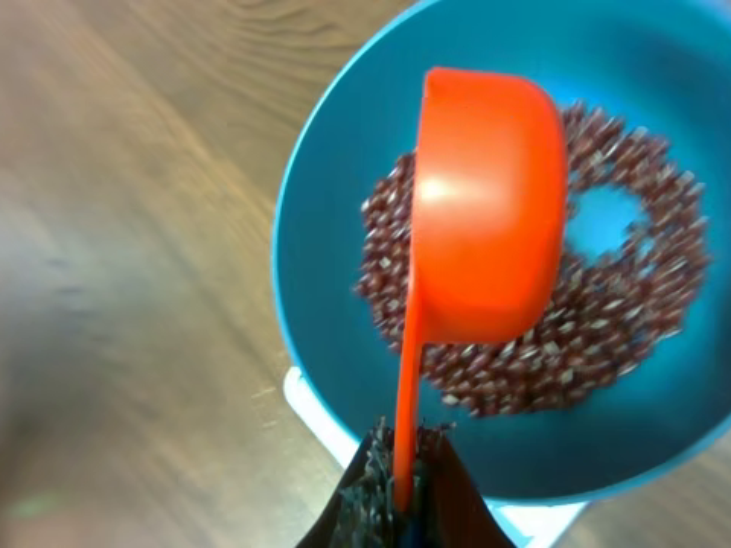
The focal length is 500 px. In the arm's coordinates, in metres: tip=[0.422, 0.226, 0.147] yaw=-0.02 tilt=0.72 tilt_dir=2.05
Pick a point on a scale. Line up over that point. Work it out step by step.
Scale: at (535, 525)
Going straight down, the gripper lands at: (521, 411)
Offset right in the image ≈ -0.002 m
Offset up in the image ≈ -0.049 m
Image right, in the arm's axes = (cos(yaw), sin(yaw)) = (cos(-0.02), sin(-0.02)) = (1.000, -0.020)
Image up, in the arm's axes = (-sin(yaw), cos(yaw)) = (0.020, 1.000)
Move = offset right * image right + offset up * image up = -0.002 * (1.000, -0.020) + (-0.049) * (0.020, 1.000) = (-0.003, -0.049) m
Target = tip + move = (0.422, 0.226) + (-0.003, -0.049) = (0.419, 0.177) m
Distance to move = sqrt((-0.003)^2 + (-0.049)^2) = 0.049 m
Lined up before the move (within 0.02 m)? 0.049 >= 0.02, so no
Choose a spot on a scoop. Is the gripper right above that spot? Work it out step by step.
Scoop: at (491, 151)
Going straight down, the gripper lands at: (521, 411)
Offset right in the image ≈ 0.017 m, after correcting for the viewing angle (in raw pixels, the point is left of the landing spot)
Offset up in the image ≈ 0.056 m
Image right, in the arm's axes = (cos(yaw), sin(yaw)) = (cos(-0.02), sin(-0.02)) = (1.000, -0.020)
Image up, in the arm's axes = (-sin(yaw), cos(yaw)) = (0.020, 1.000)
Move = offset right * image right + offset up * image up = 0.017 * (1.000, -0.020) + 0.056 * (0.020, 1.000) = (0.018, 0.056) m
Target = tip + move = (0.422, 0.226) + (0.018, 0.056) = (0.440, 0.282) m
Distance to move = sqrt(0.018^2 + 0.056^2) = 0.059 m
Lined up (within 0.02 m)? 0.059 >= 0.02, so no
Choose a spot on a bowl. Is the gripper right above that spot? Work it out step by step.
Bowl: at (676, 63)
Going straight down, the gripper lands at: (521, 411)
Offset right in the image ≈ 0.059 m
Offset up in the image ≈ 0.111 m
Image right, in the arm's axes = (cos(yaw), sin(yaw)) = (cos(-0.02), sin(-0.02)) = (1.000, -0.020)
Image up, in the arm's axes = (-sin(yaw), cos(yaw)) = (0.020, 1.000)
Move = offset right * image right + offset up * image up = 0.059 * (1.000, -0.020) + 0.111 * (0.020, 1.000) = (0.061, 0.110) m
Target = tip + move = (0.422, 0.226) + (0.061, 0.110) = (0.483, 0.336) m
Distance to move = sqrt(0.061^2 + 0.110^2) = 0.126 m
Lined up (within 0.02 m)? 0.126 >= 0.02, so no
